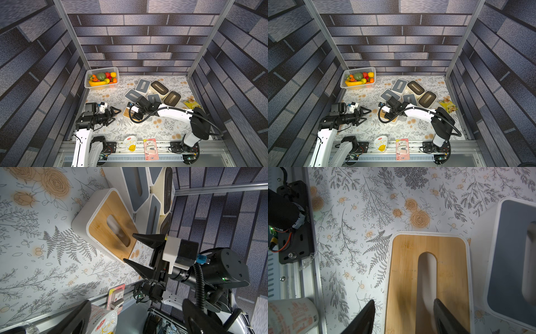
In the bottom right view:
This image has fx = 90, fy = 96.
> What's the range from the camera to the surface at <361, 176>?
(A) 9.9 inches
(B) 4.7 inches
(C) 20.8 inches
(D) 2.2 inches
(A) 9.9 inches
> Quick one: depth of the surface at <499, 203>?
(A) 1.4 inches
(B) 3.0 inches
(C) 6.2 inches
(C) 6.2 inches
> Do you think the surface at <498, 214> or the surface at <404, 283> is closer to the camera?
(A) the surface at <498, 214>
(B) the surface at <404, 283>
(B) the surface at <404, 283>
> Which is nearer to the camera, would you say: the surface at <361, 190> or the light wood-lidded box at pixel <413, 261>?
(A) the surface at <361, 190>
(B) the light wood-lidded box at pixel <413, 261>
(B) the light wood-lidded box at pixel <413, 261>
> What's the z-distance of the surface at <498, 206> from the camera?
(A) 11.0 inches
(B) 34.9 inches
(C) 19.6 inches
(D) 6.2 inches
(D) 6.2 inches
> depth of the surface at <505, 266>
(A) 3.3 inches
(B) 8.8 inches
(C) 5.4 inches
(C) 5.4 inches
